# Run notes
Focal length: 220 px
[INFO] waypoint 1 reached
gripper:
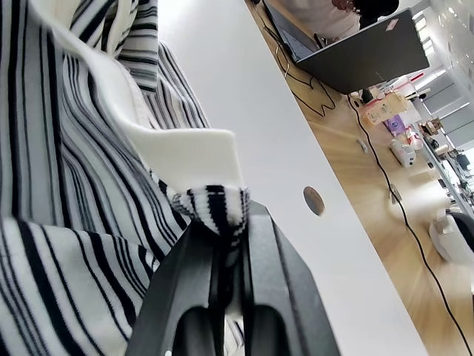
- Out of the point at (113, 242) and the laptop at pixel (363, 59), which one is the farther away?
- The laptop at pixel (363, 59)
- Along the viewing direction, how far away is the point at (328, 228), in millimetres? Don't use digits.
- Three hundred twenty-eight millimetres
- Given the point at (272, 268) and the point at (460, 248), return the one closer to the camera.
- The point at (272, 268)
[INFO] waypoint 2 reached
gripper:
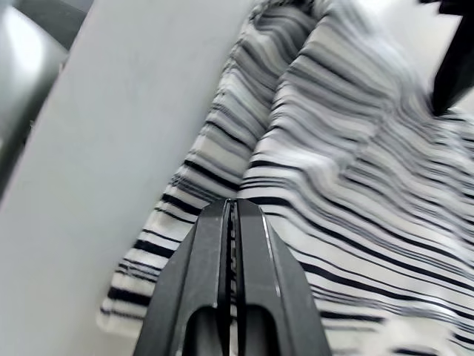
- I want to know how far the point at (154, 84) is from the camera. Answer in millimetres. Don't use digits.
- One hundred ten millimetres
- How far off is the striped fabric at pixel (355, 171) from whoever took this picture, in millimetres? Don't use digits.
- One hundred thirty-eight millimetres
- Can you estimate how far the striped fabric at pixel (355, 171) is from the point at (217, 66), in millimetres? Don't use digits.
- One hundred one millimetres
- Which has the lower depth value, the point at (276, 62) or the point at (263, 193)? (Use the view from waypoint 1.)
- The point at (263, 193)
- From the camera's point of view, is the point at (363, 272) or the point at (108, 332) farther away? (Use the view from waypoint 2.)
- The point at (363, 272)
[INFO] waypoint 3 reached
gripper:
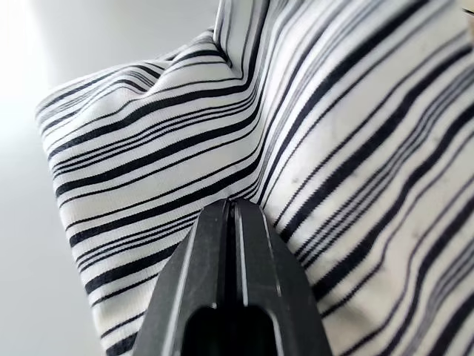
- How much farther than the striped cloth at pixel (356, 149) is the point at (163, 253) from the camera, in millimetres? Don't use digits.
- Twenty-four millimetres
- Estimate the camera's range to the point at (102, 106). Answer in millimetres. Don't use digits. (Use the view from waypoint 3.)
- One hundred fourteen millimetres
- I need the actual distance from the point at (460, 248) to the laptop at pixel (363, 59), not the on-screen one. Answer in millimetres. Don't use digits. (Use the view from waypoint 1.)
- Five hundred eighty-eight millimetres
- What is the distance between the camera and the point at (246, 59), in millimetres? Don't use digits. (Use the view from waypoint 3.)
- One hundred eleven millimetres
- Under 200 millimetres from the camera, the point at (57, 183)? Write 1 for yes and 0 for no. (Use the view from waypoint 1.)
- 1
